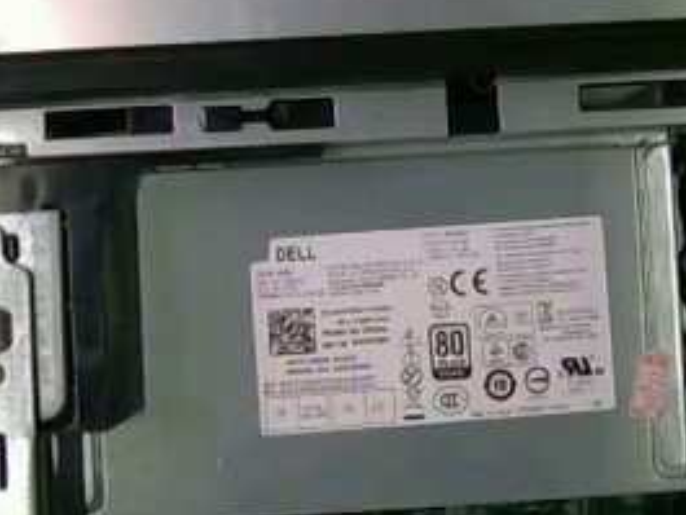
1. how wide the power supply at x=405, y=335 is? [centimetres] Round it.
About 8 centimetres across.
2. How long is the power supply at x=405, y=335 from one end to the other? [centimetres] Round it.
It's 12 centimetres long.
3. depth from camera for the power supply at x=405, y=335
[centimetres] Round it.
That's 22 centimetres.
